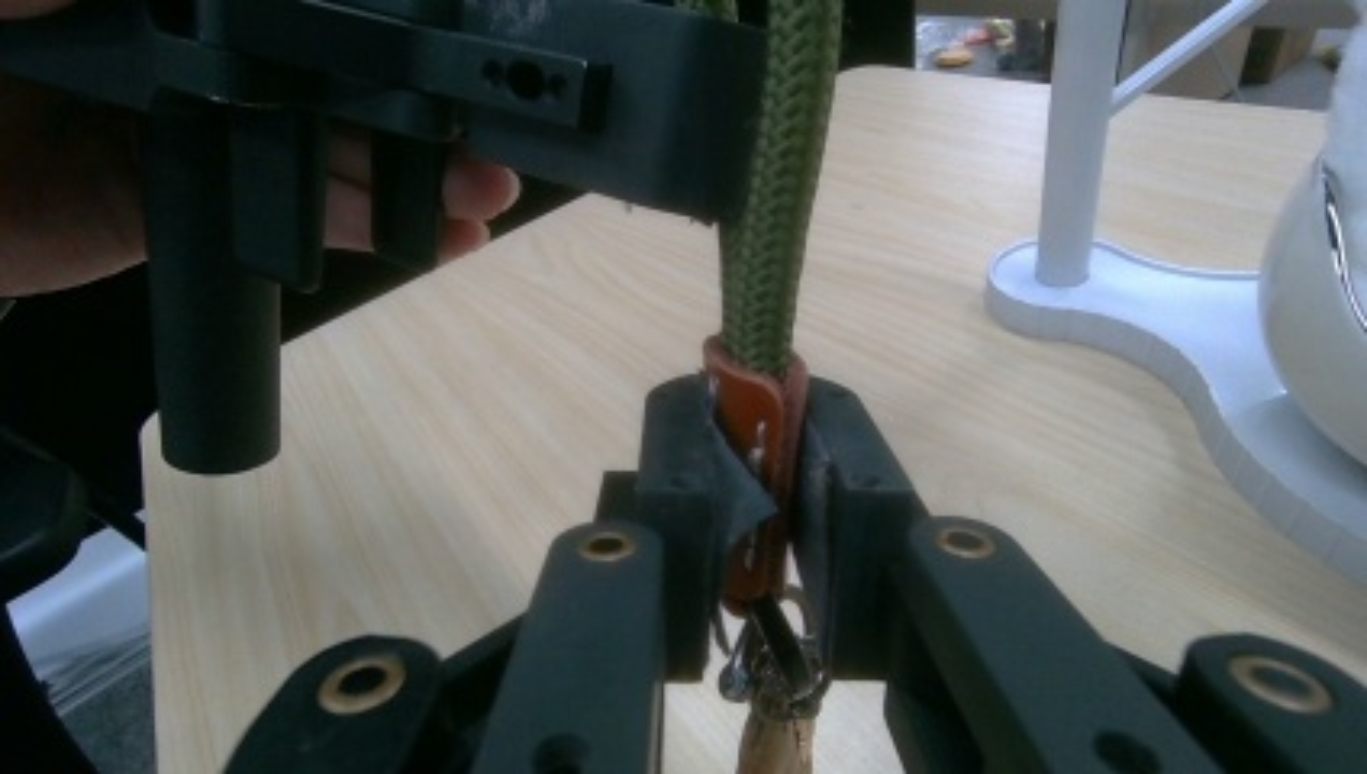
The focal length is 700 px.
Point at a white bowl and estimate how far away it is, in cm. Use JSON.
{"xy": [1313, 282], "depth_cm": 16.6}
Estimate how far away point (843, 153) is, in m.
0.474
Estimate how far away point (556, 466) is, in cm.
29.2
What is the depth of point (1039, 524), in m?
0.219
